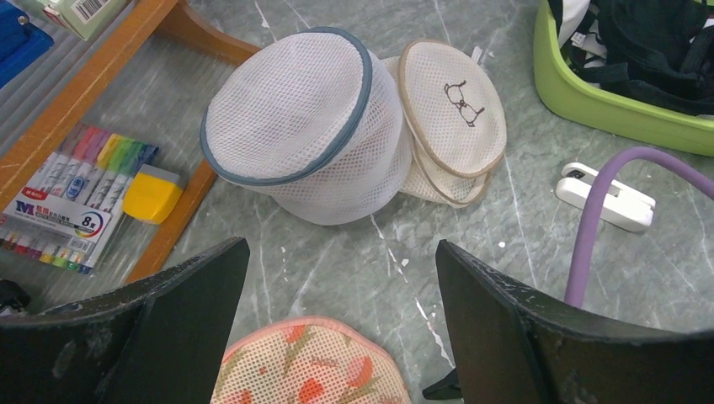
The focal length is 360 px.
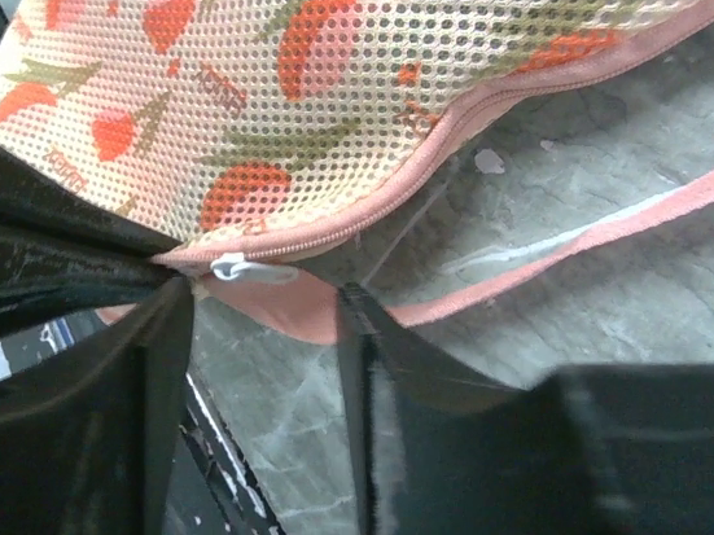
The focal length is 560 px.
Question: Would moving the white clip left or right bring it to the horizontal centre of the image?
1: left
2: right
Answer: 2

